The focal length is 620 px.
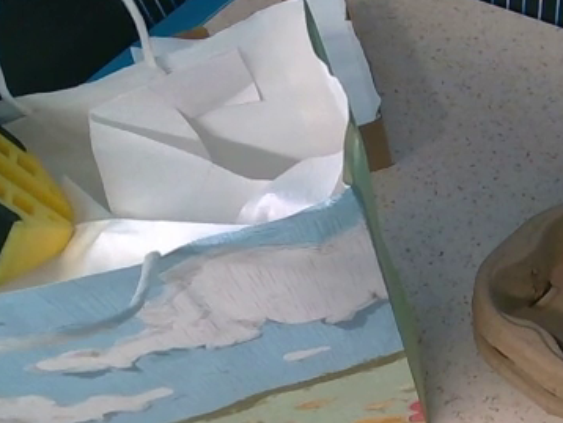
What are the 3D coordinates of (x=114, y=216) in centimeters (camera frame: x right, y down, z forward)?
(-7.3, 0.3, 27.5)

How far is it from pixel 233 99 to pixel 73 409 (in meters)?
0.168

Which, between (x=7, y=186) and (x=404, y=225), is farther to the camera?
(x=404, y=225)

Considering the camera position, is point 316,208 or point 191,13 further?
point 191,13

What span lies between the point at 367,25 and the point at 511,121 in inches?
8.38

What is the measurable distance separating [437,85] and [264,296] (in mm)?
418

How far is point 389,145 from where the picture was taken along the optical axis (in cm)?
56.3

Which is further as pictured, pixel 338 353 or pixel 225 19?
pixel 225 19

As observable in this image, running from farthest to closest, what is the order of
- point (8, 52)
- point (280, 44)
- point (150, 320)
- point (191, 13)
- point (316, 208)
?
1. point (191, 13)
2. point (8, 52)
3. point (280, 44)
4. point (150, 320)
5. point (316, 208)

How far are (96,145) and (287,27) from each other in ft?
0.327

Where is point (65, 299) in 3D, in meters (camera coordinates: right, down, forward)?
(-0.076, 0.031, 0.221)

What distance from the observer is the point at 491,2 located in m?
0.642

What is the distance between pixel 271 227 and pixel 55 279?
100 mm

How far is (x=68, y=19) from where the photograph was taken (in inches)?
29.13

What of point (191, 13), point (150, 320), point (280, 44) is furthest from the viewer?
point (191, 13)

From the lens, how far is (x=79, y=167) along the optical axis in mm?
306

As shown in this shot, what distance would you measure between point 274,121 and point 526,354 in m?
0.180

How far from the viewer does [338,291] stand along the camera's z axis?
238 millimetres

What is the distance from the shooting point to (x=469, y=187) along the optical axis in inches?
20.01

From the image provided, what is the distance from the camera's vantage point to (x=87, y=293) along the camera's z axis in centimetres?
21.7

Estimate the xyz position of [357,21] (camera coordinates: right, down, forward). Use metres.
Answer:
(0.084, -0.205, 0.685)

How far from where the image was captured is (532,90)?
1.813ft

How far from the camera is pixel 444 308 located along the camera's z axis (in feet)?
1.472
